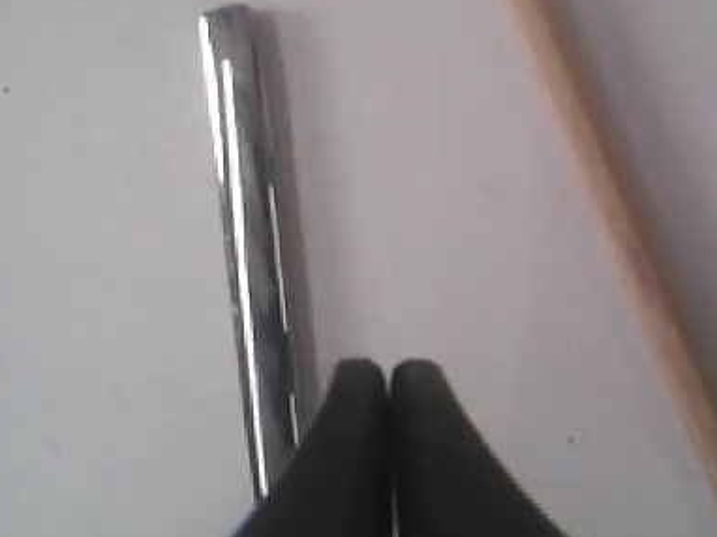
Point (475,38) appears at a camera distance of 6.7 inches.
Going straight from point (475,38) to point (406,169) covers 1.1 inches.
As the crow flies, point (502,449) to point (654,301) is 1.5 inches.
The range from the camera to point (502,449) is 6.8 inches.
